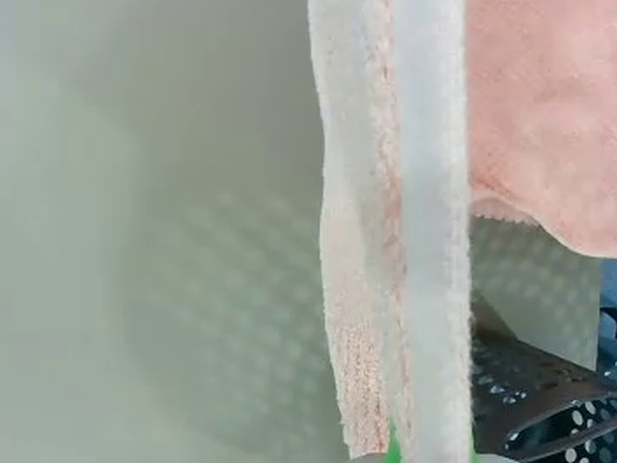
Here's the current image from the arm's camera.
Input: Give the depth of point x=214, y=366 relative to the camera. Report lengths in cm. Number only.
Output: 50.5
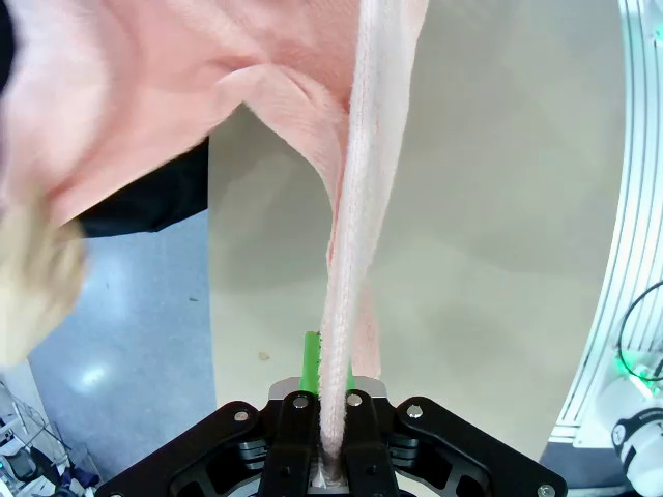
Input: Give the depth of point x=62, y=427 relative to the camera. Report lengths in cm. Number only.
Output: 254.0
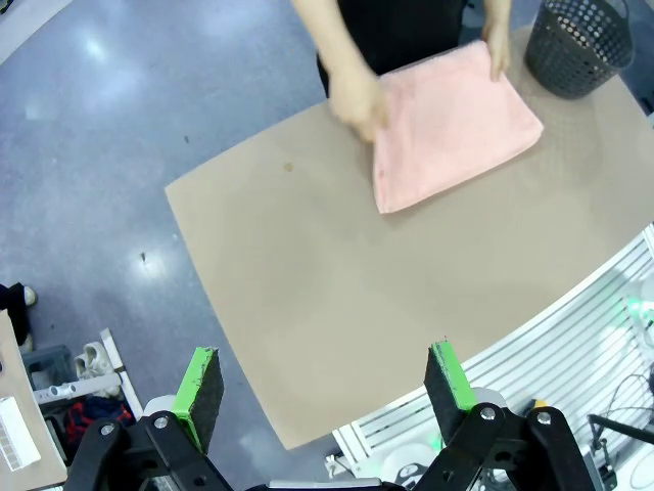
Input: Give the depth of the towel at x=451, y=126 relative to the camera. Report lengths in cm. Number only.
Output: 69.2
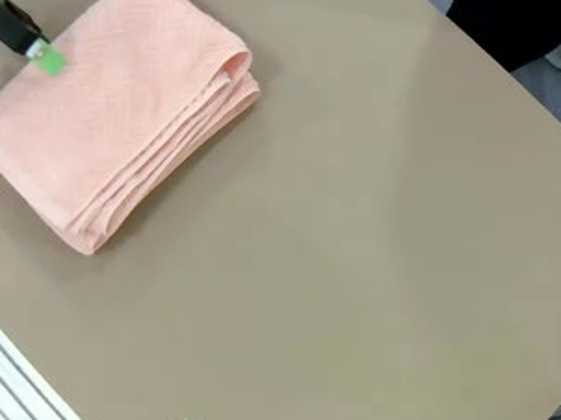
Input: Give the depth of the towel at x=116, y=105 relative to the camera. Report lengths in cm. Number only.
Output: 67.3
